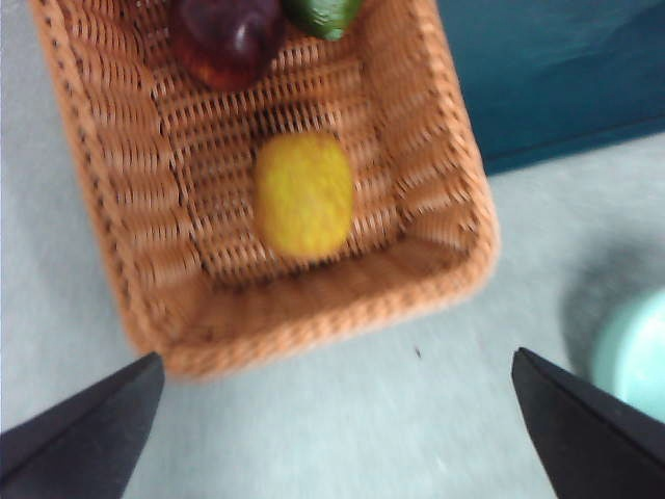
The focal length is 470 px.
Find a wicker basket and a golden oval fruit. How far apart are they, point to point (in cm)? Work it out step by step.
Wicker basket: pixel (135, 207), depth ≈ 24.3 cm
Golden oval fruit: pixel (303, 194), depth ≈ 24.6 cm
Difference across the image ≈ 8.6 cm
Depth difference = 24.6 - 24.3 = 0.3 cm
Straight-line distance = √(difference across the image² + depth difference²) = √(8.6² + 0.3²) = 8.6 cm
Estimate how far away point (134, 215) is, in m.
0.24
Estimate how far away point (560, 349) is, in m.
0.32
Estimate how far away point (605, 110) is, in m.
0.33
